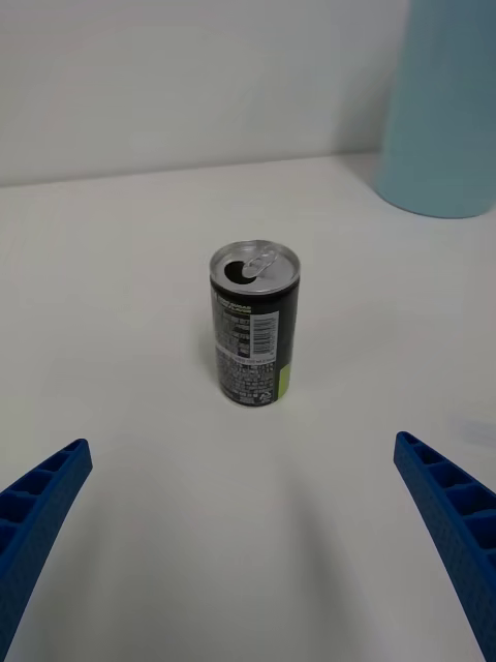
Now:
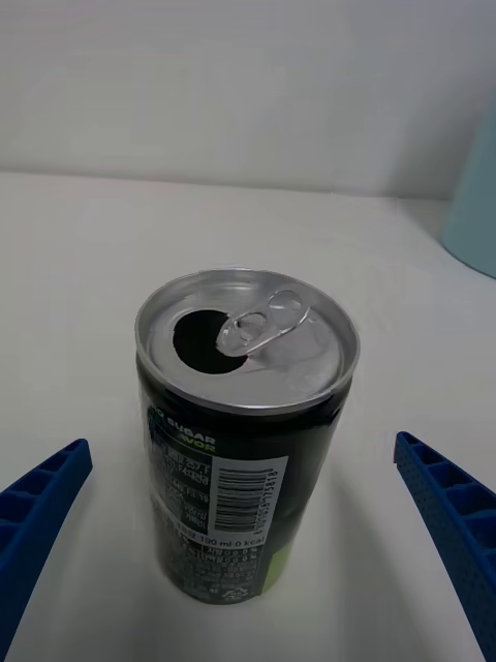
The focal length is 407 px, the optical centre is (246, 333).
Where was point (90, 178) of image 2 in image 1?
[94, 178]
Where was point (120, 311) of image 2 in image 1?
[157, 277]
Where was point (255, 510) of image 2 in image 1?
[269, 339]
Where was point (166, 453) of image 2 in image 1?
[230, 320]
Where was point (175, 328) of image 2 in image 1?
[224, 268]
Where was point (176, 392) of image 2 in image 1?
[233, 291]
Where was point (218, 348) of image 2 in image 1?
[243, 275]
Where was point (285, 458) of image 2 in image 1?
[277, 312]
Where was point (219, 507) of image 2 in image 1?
[254, 340]
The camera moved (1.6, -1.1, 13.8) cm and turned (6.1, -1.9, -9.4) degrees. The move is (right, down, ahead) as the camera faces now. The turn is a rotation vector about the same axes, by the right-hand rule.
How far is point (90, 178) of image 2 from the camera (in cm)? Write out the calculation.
Match in image 1: (94, 178)
Lens distortion: small
Corrected for the turn = (94, 178) rotated by (-6.1, 1.9, 9.4) degrees = (137, 207)
Disparity in x = 137 - 90 = 47 px
Pixels from centre = 137 - 246 = -109 px
Depth = (focal length · move right - pixels from centre · move ahead) / disparity = (407 · 1.6 - (-109) · 13.8) / 47 = (651.2 - (-1504.2)) / 47 = 2155.4 / 47 = 45.9 cm
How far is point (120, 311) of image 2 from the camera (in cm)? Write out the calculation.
Match in image 1: (157, 277)
Lens distortion: small
Corrected for the turn = (157, 277) rotated by (-6.1, 1.9, 9.4) degrees = (178, 308)
Disparity in x = 178 - 120 = 58 px
Pixels from centre = 178 - 246 = -68 px
Depth = (focal length · move right - pixels from centre · move ahead) / disparity = (407 · 1.6 - (-68) · 13.8) / 58 = (651.2 - (-938.4)) / 58 = 1589.6 / 58 = 27.4 cm
